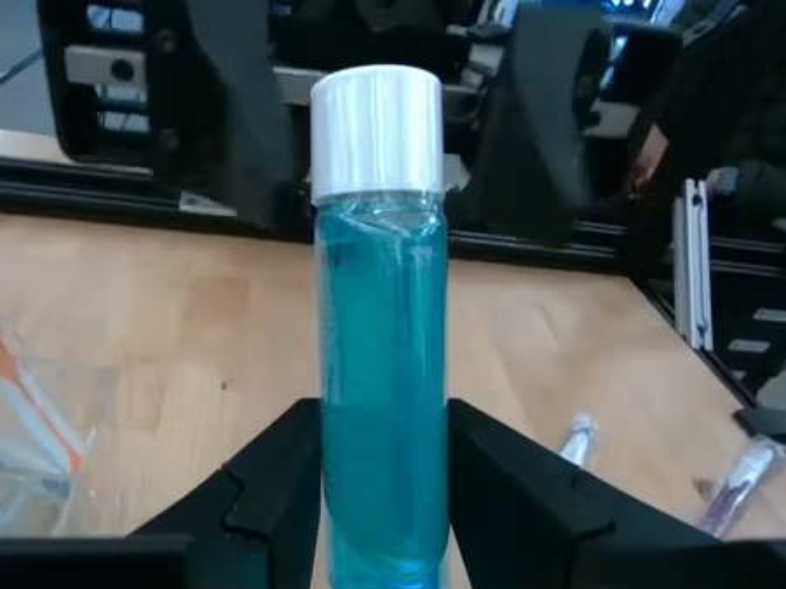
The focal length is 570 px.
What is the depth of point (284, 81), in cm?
15.9
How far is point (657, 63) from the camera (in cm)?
16.5
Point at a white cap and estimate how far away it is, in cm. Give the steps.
Position in the image: (377, 122)
Endpoints: (311, 133), (441, 133)
Span in pixels = 441 − 311 = 130 px
True span ≈ 2.1 cm
Depth = focal length × true span / span in pixels = 570 × 2.1 / 130 = 9.2 cm
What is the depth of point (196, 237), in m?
0.492
